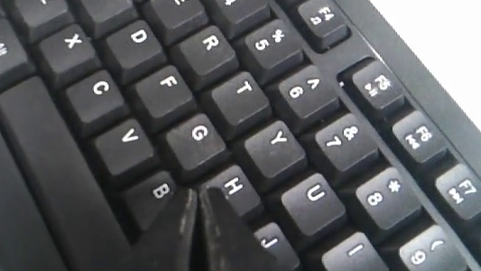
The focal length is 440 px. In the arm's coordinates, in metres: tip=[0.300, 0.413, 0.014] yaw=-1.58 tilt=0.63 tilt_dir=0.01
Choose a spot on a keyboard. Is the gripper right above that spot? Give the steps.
Keyboard: at (136, 60)
Going straight down, the gripper lands at: (197, 244)
Error right in the picture ≈ -0.020 m
Error up in the picture ≈ 0.056 m
Picture right, in the arm's axes = (cos(yaw), sin(yaw)) = (cos(-1.58), sin(-1.58)) = (-0.009, -1.000)
Picture up, in the arm's axes = (-sin(yaw), cos(yaw)) = (1.000, -0.009)
Move = error right × picture right + error up × picture up = -0.020 × (-0.009, -1.000) + 0.056 × (1.000, -0.009) = (0.056, 0.019) m
Target = tip + move = (0.300, 0.413) + (0.056, 0.019) = (0.356, 0.432) m
Length of the move = √(0.056² + 0.019²) = 0.059 m
Lined up (within 0.02 m)? 0.059 ≥ 0.02, so no
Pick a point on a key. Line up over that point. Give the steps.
Key: at (75, 207)
Going straight down, the gripper lands at: (197, 244)
Error right in the picture ≈ -0.035 m
Error up in the picture ≈ 0.010 m
Picture right, in the arm's axes = (cos(yaw), sin(yaw)) = (cos(-1.58), sin(-1.58)) = (-0.009, -1.000)
Picture up, in the arm's axes = (-sin(yaw), cos(yaw)) = (1.000, -0.009)
Move = error right × picture right + error up × picture up = -0.035 × (-0.009, -1.000) + 0.010 × (1.000, -0.009) = (0.010, 0.035) m
Target = tip + move = (0.300, 0.413) + (0.010, 0.035) = (0.310, 0.448) m
Length of the move = √(0.010² + 0.035²) = 0.036 m
Lined up before the move (within 0.02 m)? 0.036 ≥ 0.02, so no
